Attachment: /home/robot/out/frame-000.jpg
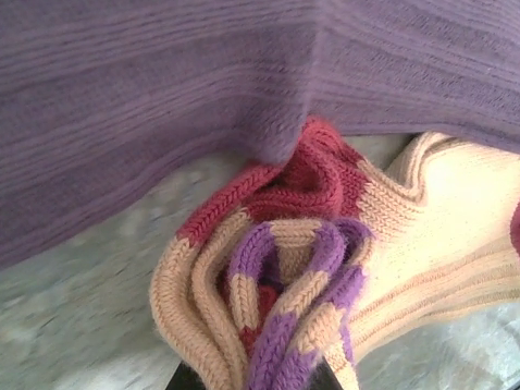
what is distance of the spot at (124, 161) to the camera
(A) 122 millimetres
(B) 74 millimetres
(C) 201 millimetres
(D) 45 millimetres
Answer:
(B) 74 millimetres
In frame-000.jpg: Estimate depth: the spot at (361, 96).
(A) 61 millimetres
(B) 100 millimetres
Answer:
(B) 100 millimetres
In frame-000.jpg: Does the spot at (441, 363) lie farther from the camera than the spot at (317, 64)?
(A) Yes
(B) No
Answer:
(A) Yes
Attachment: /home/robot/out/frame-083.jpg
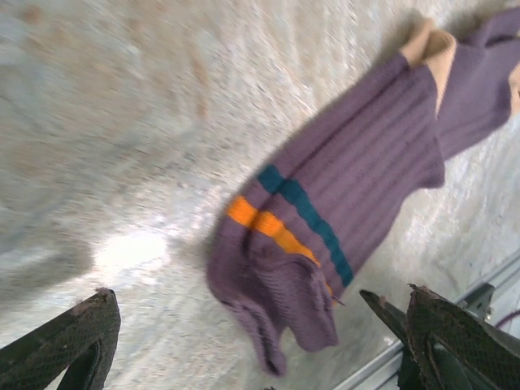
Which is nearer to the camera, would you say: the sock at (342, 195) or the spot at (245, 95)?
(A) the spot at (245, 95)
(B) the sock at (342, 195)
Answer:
(A) the spot at (245, 95)
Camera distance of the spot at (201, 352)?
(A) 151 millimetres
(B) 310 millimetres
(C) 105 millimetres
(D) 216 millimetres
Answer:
(A) 151 millimetres
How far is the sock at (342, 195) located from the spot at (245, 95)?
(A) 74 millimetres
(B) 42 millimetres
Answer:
(A) 74 millimetres
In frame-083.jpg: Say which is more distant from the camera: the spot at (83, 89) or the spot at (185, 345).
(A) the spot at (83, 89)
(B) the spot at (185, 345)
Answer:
(B) the spot at (185, 345)
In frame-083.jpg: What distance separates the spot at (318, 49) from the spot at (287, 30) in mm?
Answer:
20 millimetres
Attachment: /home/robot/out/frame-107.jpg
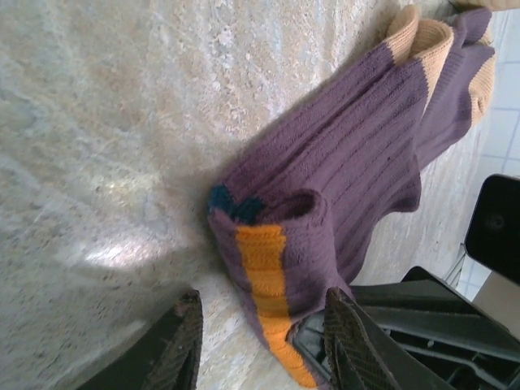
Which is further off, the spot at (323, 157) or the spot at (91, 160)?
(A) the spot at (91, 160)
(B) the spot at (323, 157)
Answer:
(B) the spot at (323, 157)
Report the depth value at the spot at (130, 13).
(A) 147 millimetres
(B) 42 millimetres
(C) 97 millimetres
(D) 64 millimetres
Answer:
(D) 64 millimetres
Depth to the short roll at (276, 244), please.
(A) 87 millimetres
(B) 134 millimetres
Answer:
(A) 87 millimetres
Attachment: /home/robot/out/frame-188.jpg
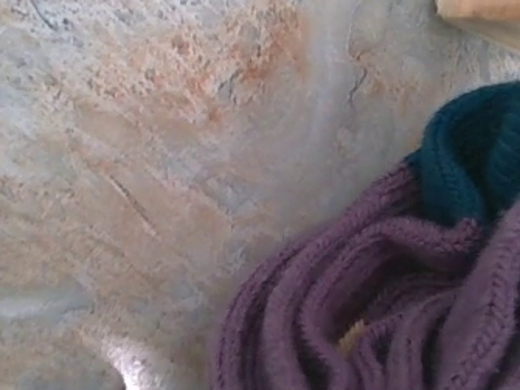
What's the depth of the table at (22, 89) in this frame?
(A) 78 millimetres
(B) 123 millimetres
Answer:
(A) 78 millimetres
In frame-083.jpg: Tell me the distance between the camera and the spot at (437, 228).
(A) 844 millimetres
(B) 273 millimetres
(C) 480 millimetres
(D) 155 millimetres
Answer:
(B) 273 millimetres
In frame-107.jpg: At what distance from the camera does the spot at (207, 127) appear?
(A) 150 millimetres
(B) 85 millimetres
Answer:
(B) 85 millimetres
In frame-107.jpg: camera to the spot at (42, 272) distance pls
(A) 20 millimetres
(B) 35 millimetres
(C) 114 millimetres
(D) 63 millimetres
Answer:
(D) 63 millimetres
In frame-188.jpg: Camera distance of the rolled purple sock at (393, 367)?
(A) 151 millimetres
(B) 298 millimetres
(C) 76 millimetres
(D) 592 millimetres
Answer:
(C) 76 millimetres
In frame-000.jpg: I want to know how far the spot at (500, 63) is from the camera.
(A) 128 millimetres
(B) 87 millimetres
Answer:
(A) 128 millimetres
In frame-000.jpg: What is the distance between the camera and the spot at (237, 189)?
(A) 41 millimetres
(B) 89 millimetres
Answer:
(B) 89 millimetres
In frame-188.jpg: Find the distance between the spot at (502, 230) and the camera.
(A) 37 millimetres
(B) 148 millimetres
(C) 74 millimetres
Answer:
(C) 74 millimetres
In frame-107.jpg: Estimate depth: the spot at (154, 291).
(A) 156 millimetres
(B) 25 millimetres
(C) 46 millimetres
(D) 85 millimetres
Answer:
(D) 85 millimetres
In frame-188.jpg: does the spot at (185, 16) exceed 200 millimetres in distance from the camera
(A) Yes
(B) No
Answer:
(B) No
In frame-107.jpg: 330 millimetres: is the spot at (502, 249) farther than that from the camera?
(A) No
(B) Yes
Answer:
(A) No
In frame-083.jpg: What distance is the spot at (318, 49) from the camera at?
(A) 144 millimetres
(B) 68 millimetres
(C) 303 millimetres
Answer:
(A) 144 millimetres
